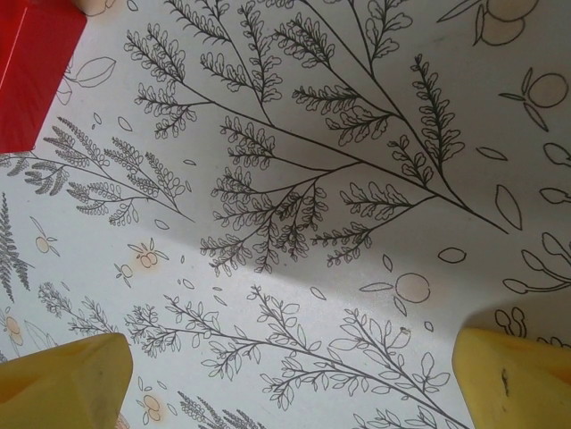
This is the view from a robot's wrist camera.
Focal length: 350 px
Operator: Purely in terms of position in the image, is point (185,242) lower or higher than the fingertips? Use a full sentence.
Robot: Point (185,242) is higher in the image.
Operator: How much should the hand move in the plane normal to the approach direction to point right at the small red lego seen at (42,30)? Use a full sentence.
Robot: Move 7.8 cm to the left and 7.8 cm up to align with the small red lego.
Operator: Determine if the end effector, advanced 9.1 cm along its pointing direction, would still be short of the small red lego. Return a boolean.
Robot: false
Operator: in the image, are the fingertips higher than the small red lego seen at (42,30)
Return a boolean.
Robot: False.
